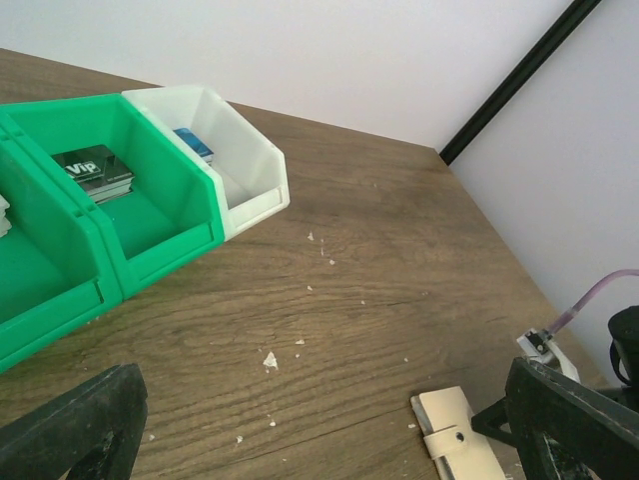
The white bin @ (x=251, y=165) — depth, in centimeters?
around 49.6 cm

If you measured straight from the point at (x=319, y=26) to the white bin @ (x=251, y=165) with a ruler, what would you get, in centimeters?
around 27.2 cm

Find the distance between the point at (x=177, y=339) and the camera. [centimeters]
around 34.7 cm

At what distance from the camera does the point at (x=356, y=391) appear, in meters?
around 0.406 m

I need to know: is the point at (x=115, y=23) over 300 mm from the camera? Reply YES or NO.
YES

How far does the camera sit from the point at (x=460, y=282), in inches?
around 25.0 in

